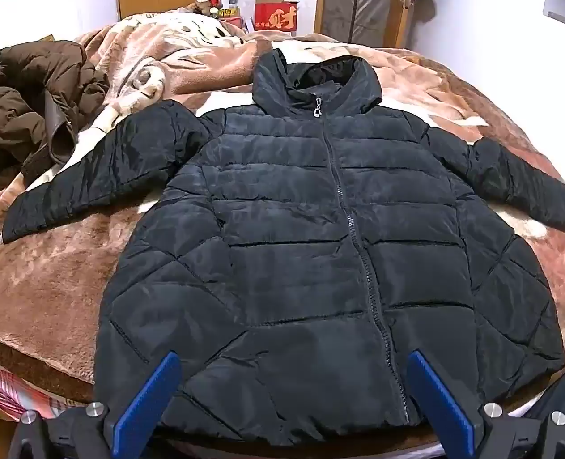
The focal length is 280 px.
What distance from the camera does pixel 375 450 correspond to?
169mm

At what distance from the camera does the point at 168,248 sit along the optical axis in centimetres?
25.3

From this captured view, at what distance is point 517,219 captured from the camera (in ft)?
1.181

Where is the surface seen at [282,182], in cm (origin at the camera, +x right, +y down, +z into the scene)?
(0.0, -6.1, 35.4)

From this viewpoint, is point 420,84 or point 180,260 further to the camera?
point 420,84

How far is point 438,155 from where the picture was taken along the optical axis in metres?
0.410

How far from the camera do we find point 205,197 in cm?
32.5

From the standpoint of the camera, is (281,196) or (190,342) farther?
(281,196)

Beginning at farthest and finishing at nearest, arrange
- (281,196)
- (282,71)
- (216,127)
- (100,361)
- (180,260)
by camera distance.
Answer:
(282,71)
(216,127)
(281,196)
(180,260)
(100,361)

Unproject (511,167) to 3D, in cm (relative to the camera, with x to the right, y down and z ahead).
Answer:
(42.2, -13.7, 37.4)

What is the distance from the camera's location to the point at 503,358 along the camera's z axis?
18.3 centimetres

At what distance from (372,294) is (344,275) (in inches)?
1.24

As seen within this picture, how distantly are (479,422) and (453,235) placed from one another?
28.9 cm

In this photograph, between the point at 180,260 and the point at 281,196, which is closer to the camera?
the point at 180,260

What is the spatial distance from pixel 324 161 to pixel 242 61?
49.4 cm

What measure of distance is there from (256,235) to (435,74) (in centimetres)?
91.5

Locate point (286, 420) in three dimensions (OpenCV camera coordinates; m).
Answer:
(0.002, 0.133, 0.159)

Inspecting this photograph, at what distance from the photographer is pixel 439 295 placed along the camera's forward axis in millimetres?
233

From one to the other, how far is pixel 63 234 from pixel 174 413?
1.132 feet

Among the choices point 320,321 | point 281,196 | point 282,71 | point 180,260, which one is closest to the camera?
point 320,321

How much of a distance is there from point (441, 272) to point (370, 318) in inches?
4.02

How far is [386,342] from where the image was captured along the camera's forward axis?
0.661 feet

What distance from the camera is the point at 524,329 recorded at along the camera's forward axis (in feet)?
0.655
